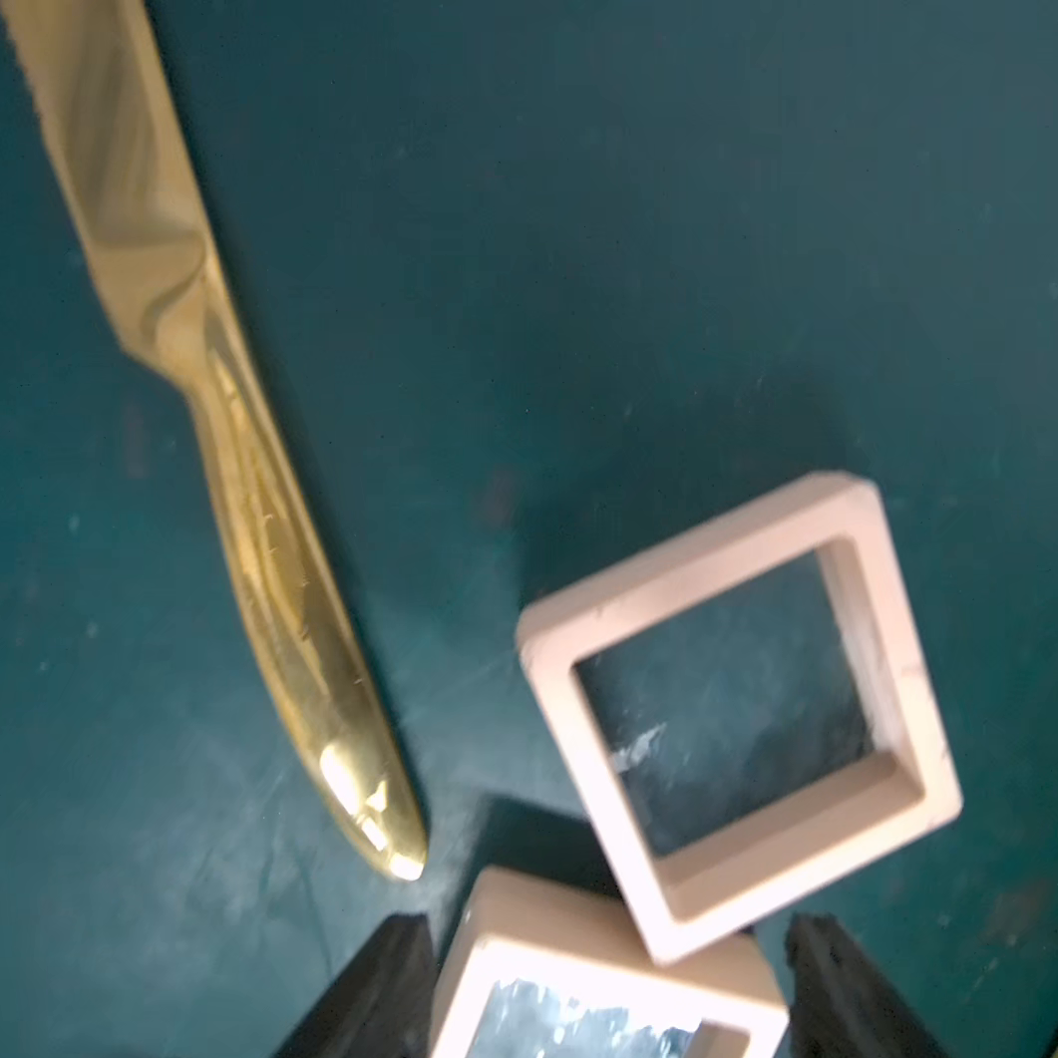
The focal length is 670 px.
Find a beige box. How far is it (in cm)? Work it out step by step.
Pixel: (698, 890)
Endpoints: (578, 791), (918, 639)
Apparent span = √((918 − 578)² + (791 − 639)²) = 372 px
Actual span ≈ 6.8 cm
Distance from the camera = focal length × actual span / apparent span = 670 × 6.8 / 372 = 12.2 cm
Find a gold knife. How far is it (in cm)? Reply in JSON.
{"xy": [87, 47], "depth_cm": 10.1}
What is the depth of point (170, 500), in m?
0.12
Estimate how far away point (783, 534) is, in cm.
11.6
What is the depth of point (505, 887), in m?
0.14
